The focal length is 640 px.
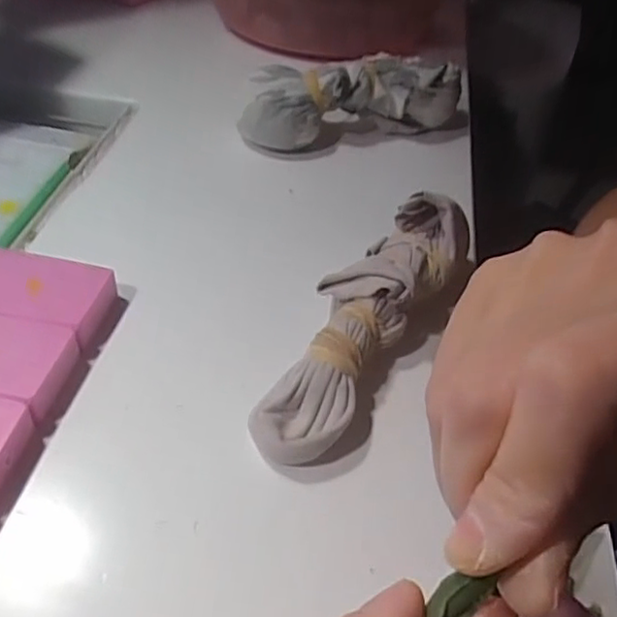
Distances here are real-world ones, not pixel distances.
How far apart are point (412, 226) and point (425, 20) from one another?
0.333 m

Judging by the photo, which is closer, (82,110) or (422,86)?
(422,86)

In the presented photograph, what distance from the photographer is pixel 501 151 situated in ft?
2.539

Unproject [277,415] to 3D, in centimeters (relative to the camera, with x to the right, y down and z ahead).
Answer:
(-1.3, 4.6, 27.5)

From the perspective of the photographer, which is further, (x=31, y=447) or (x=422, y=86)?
(x=422, y=86)

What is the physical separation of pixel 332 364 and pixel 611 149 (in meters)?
0.774

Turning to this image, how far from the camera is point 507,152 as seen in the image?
78.6 cm

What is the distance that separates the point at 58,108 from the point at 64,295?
0.243 metres

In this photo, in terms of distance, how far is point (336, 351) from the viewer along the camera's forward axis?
0.288 meters

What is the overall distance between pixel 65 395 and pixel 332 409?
0.401 feet

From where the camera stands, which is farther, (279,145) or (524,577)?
(279,145)

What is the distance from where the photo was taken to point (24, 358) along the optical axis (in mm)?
285

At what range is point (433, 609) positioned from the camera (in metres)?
0.126

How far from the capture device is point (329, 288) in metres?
0.316

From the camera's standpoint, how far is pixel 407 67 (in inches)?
17.20

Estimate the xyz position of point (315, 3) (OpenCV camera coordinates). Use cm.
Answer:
(0.6, -24.4, 51.5)

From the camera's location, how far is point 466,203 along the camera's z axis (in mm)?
537

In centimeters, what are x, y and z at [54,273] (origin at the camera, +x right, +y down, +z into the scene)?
(-12.8, -1.8, 32.4)

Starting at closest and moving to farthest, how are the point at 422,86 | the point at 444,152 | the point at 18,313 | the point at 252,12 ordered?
the point at 18,313 → the point at 422,86 → the point at 444,152 → the point at 252,12

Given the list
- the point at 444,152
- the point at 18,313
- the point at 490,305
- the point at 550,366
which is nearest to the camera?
the point at 550,366

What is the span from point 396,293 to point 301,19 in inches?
13.45

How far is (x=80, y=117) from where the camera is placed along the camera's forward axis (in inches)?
19.30

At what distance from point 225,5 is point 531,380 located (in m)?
0.532
